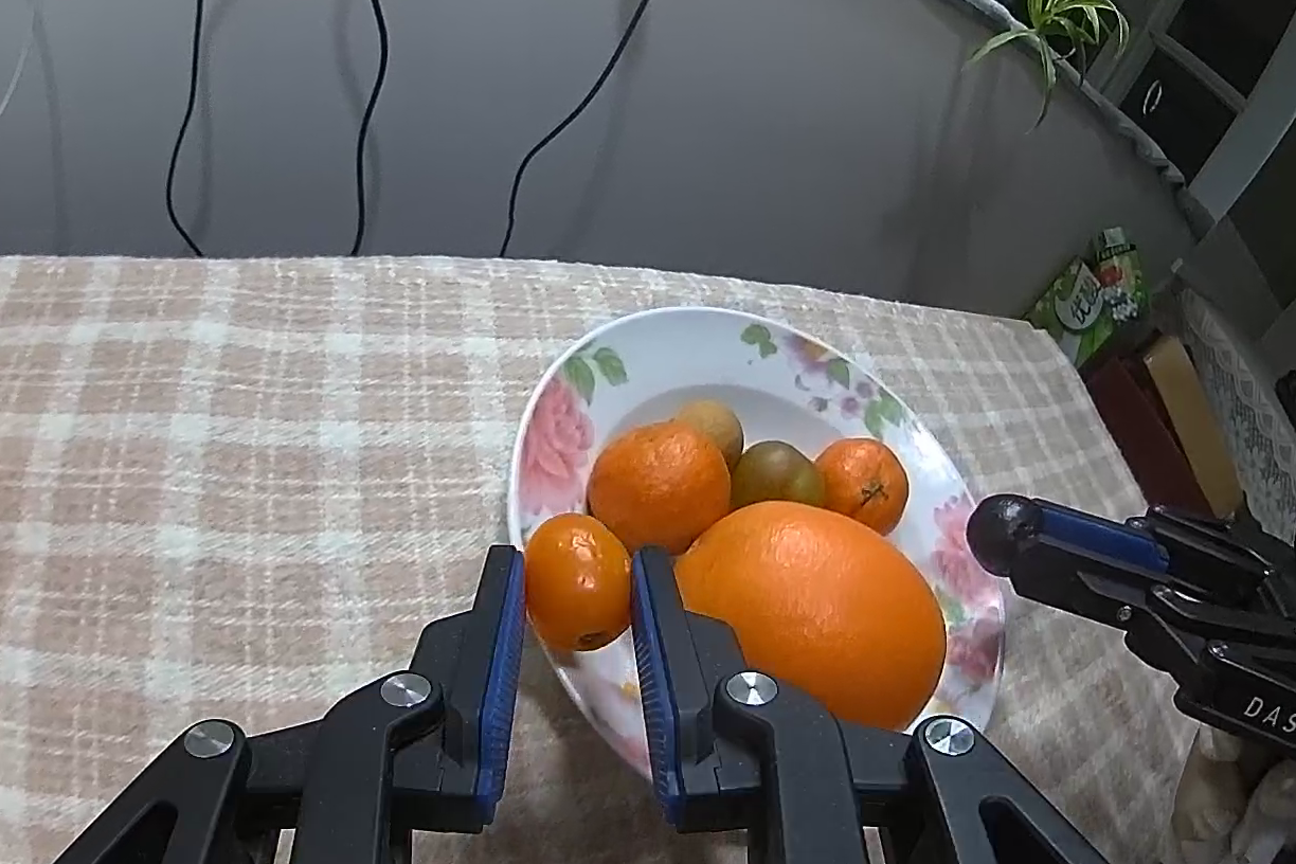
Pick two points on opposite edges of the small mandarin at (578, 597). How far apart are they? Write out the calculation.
True size ≈ 2.8 cm
Opposite edges: (578, 514), (578, 651)
Size in the image = 651 − 514 = 137 px
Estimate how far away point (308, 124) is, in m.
0.361
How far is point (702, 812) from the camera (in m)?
0.067
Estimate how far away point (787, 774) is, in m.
0.062
